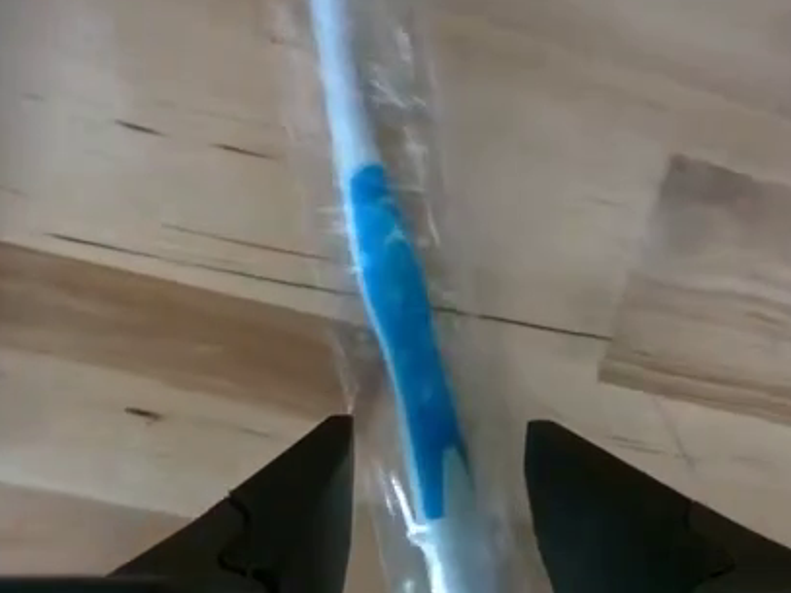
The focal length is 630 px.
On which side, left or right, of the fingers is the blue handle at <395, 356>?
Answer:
Pretty sure it's left.
